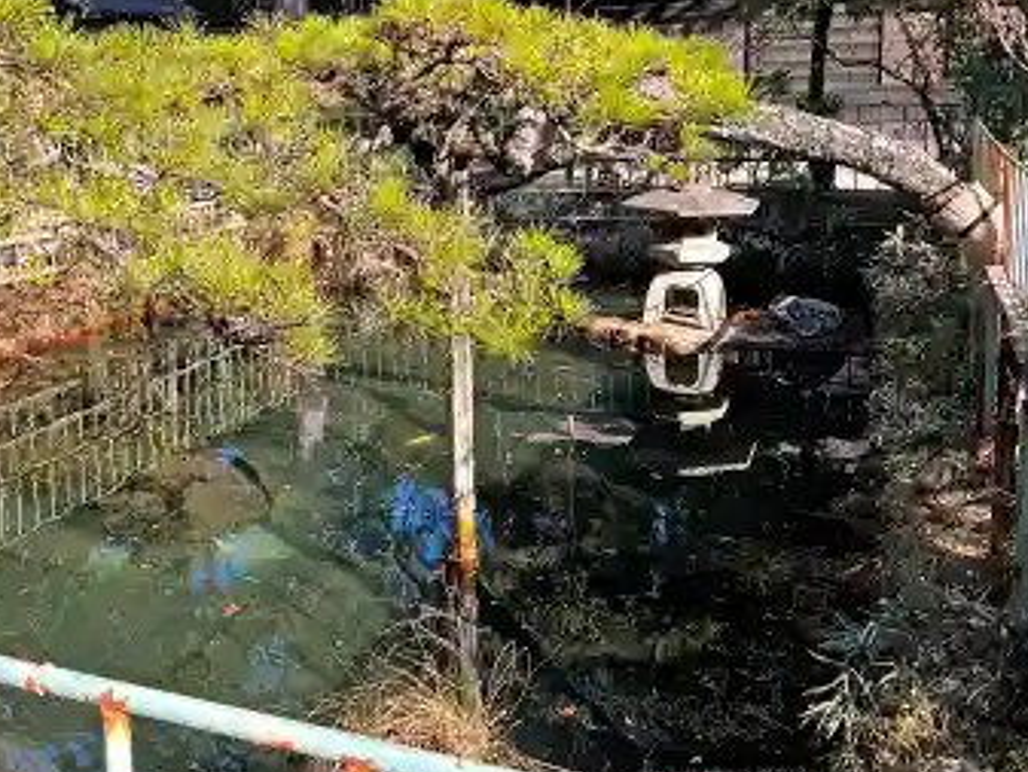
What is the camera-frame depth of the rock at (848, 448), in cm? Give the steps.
Edge pixels: (818, 449), (870, 451)
Actual size parallel to the image plane ≈ 38.0 cm
Size in pixels = sqrt((870 - 818)^2 + (451 - 449)^2) = 52 px
Focal length ≈ 1230 px
Depth = focal length * actual size / size in pixels = 1230 * 38.0 / 52 = 898.8 cm
